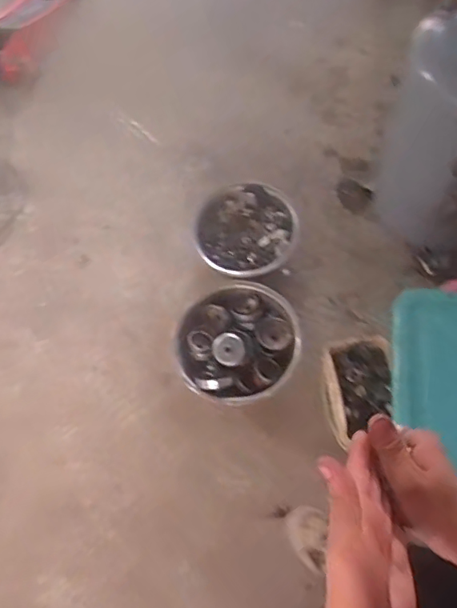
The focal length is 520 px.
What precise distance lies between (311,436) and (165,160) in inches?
45.29

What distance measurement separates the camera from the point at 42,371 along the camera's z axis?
1662 mm

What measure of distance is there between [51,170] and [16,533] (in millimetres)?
1225

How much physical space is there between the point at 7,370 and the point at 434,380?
1.192 m

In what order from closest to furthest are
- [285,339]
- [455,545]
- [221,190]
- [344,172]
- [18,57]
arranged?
[455,545], [285,339], [221,190], [344,172], [18,57]

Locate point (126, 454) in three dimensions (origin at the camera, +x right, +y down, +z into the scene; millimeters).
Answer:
(-295, 421, 1524)

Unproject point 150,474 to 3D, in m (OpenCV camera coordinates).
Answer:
(-0.220, 0.470, 1.500)

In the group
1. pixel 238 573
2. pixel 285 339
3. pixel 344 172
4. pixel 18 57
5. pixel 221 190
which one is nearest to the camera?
pixel 238 573

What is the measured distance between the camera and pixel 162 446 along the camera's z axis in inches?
60.03

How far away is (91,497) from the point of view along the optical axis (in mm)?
1481

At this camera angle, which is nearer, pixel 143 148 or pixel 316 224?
pixel 316 224

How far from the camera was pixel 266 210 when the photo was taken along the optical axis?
174.3 centimetres

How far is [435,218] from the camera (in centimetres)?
144.8

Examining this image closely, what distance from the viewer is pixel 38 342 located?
1716mm

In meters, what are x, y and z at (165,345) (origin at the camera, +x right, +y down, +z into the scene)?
(-0.197, 0.119, 1.616)

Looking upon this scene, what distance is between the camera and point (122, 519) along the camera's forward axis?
145.7cm

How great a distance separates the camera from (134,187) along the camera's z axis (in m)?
1.765

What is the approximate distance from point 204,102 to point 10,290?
3.460ft

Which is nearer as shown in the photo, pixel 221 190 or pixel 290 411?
pixel 290 411

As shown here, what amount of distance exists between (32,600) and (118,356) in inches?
25.96

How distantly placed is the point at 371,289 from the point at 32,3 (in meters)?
1.965

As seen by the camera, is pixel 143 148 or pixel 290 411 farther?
pixel 143 148

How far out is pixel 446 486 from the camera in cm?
42.9
